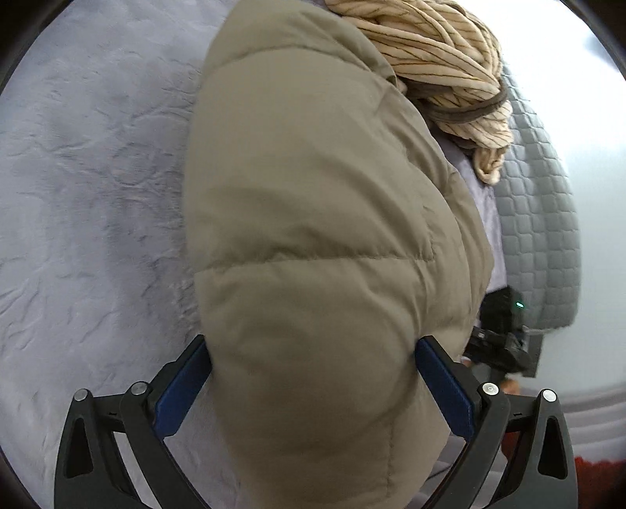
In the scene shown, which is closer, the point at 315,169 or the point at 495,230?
the point at 315,169

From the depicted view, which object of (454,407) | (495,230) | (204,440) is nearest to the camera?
(454,407)

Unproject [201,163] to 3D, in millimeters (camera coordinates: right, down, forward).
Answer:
(-52, -47, 96)

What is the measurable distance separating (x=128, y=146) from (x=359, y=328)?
170 millimetres

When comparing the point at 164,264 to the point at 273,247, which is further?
the point at 164,264

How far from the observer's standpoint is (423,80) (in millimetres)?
292

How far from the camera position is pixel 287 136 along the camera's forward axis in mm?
88

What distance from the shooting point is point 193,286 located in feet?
0.447

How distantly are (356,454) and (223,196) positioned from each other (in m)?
0.133

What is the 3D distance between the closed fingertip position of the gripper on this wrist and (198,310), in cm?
7.3

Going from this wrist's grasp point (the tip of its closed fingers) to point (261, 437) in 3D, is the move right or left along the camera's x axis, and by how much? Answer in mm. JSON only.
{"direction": "left", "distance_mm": 24}

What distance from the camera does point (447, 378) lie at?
0.253ft

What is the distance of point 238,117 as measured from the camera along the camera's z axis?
0.296ft

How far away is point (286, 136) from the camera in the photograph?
0.287ft

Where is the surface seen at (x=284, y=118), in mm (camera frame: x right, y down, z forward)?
(-13, -62, 88)

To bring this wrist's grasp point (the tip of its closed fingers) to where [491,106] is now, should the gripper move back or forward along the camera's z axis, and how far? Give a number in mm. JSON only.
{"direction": "forward", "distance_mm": 156}

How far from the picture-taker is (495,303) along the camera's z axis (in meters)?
0.254

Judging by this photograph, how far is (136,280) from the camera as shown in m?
0.110

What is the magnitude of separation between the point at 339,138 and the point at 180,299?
0.405 ft

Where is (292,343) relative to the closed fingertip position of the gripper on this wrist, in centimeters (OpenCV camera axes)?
(-0.8, -0.7, -4.5)

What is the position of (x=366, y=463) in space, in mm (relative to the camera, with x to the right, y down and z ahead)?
(27, 101, 92)

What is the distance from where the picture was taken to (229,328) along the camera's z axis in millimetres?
90

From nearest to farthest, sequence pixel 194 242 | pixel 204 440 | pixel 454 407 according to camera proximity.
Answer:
pixel 454 407 < pixel 194 242 < pixel 204 440

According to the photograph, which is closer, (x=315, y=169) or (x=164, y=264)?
(x=315, y=169)

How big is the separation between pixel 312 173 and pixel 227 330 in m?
0.070

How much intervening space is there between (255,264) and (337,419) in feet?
0.239

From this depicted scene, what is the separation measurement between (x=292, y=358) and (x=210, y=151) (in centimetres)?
9.5
